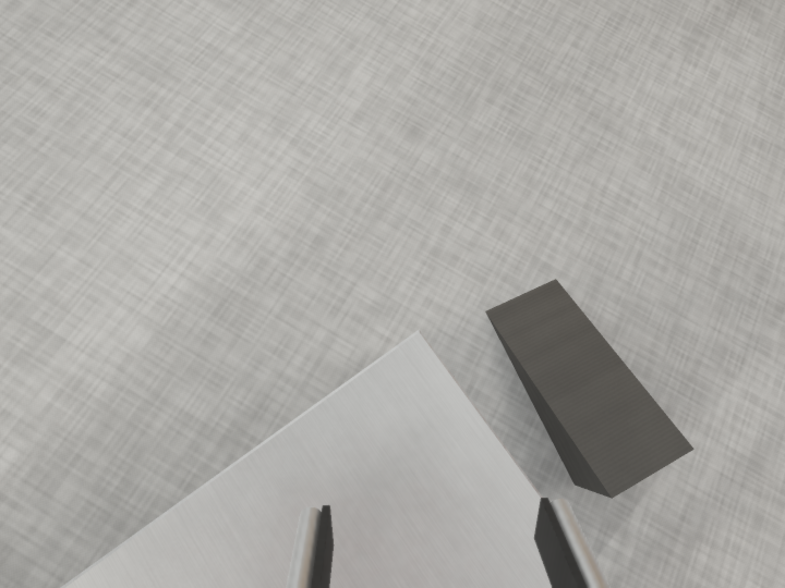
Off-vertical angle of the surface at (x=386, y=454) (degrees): 90°
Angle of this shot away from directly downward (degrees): 15°
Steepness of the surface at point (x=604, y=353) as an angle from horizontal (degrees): 18°
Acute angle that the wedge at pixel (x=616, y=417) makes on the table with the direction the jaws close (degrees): 66°
